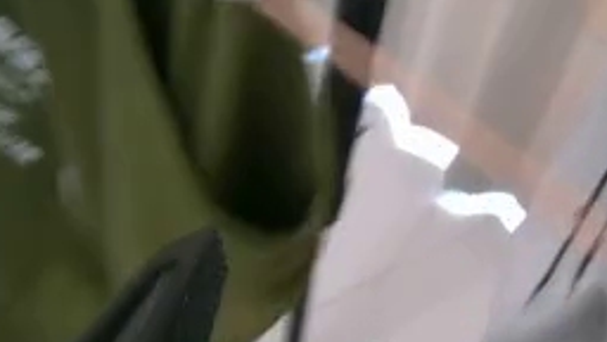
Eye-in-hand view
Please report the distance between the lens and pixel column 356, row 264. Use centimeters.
144.5 centimeters

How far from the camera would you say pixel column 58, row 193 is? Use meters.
0.396 meters

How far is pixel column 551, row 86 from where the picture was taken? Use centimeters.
133.9 centimeters

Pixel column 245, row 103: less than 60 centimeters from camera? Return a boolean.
true

